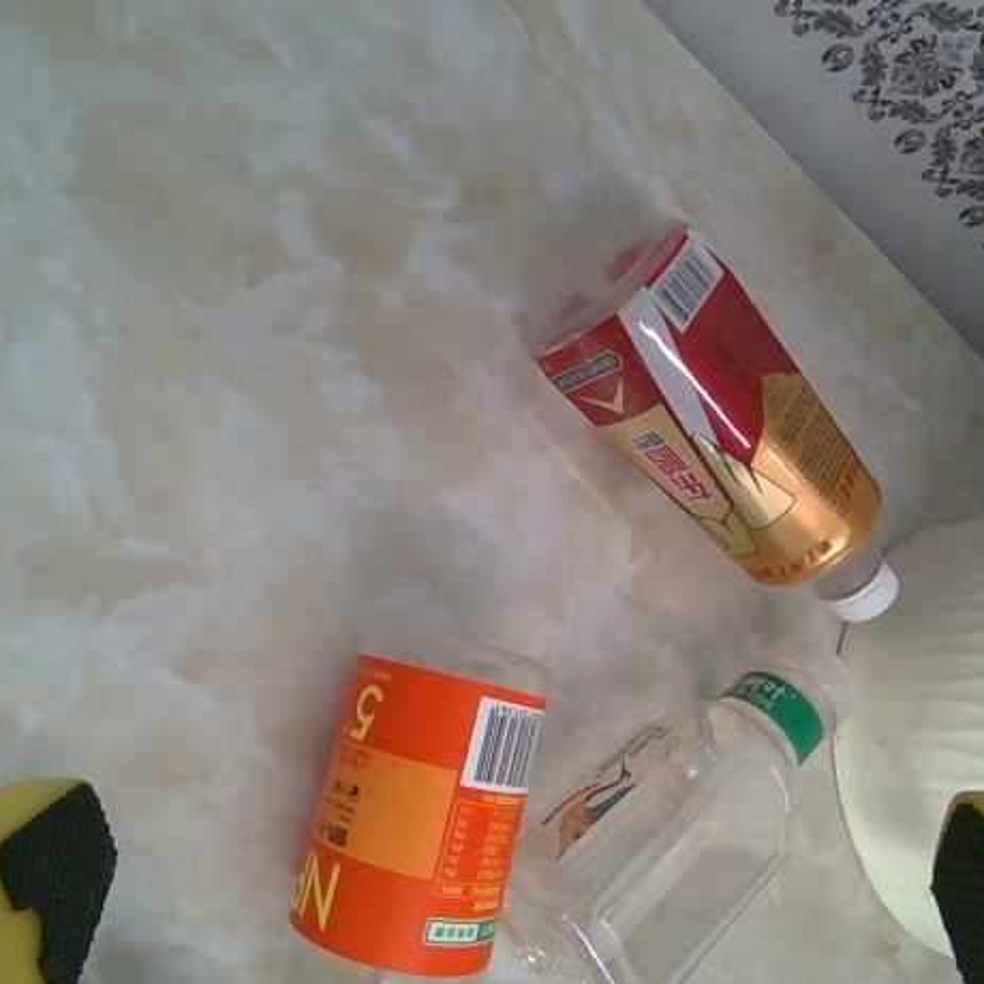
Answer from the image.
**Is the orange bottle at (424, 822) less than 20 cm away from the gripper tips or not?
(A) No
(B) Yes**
B

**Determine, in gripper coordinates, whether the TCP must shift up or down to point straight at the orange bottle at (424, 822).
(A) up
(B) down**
B

